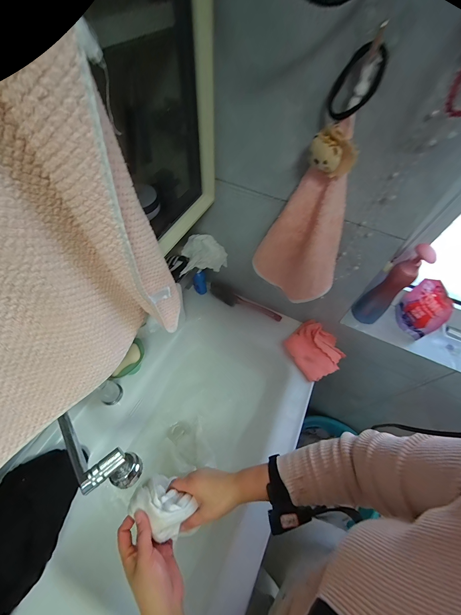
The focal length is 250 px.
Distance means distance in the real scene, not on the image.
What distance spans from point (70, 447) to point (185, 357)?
37.9cm

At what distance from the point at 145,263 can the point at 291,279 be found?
1.077 feet

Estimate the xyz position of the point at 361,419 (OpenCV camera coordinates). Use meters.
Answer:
(0.560, 0.478, 1.058)

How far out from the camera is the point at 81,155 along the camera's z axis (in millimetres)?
160

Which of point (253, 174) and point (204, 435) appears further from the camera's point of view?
point (204, 435)

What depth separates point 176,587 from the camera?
13.65 inches

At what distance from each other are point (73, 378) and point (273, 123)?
1.469ft

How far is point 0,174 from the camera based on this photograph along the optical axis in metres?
0.15

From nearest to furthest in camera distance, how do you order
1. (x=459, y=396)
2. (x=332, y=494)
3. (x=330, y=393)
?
1. (x=332, y=494)
2. (x=459, y=396)
3. (x=330, y=393)

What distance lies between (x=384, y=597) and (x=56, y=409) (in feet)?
1.15

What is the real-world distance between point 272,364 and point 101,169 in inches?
25.28

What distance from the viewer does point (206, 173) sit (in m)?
0.46

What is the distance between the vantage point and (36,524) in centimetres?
43.9

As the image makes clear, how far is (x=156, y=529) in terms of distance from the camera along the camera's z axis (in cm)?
38.6

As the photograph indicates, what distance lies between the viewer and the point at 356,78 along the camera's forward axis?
0.933ft

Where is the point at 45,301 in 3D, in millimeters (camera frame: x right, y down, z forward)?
(-156, -5, 208)

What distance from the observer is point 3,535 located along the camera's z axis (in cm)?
41.6

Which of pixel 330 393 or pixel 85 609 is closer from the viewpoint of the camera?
pixel 85 609

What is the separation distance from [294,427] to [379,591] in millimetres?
479

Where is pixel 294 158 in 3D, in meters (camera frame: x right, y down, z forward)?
(0.103, -0.241, 0.402)

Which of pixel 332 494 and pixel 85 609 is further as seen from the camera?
pixel 85 609

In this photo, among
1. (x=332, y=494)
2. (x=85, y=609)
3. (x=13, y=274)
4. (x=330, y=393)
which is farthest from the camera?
(x=330, y=393)

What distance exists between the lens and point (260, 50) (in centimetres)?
31.9
